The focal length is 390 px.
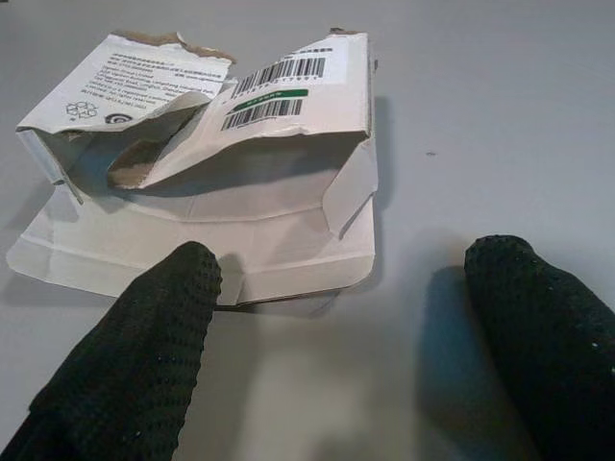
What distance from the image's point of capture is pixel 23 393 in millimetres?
96

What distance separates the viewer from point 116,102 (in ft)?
0.452

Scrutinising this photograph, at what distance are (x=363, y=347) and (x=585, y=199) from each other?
0.085 m

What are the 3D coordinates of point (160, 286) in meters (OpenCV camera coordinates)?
(-0.028, 0.010, 0.073)

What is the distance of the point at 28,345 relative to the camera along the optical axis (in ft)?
0.340

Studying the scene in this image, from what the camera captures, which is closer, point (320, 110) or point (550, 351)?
point (550, 351)

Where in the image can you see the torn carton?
(211, 162)

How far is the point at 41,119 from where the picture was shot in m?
0.119

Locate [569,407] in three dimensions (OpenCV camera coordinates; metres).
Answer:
(0.042, 0.028, 0.062)

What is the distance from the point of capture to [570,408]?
0.204 ft

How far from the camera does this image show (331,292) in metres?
0.106

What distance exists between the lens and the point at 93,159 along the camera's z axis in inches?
5.46

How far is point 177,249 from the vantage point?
0.091 m

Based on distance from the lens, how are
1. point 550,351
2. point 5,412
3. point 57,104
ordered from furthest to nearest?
1. point 57,104
2. point 5,412
3. point 550,351

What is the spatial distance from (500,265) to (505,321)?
0.012 m

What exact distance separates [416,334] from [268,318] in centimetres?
3.8

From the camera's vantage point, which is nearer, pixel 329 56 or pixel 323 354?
pixel 323 354

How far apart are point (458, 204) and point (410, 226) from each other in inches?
0.71
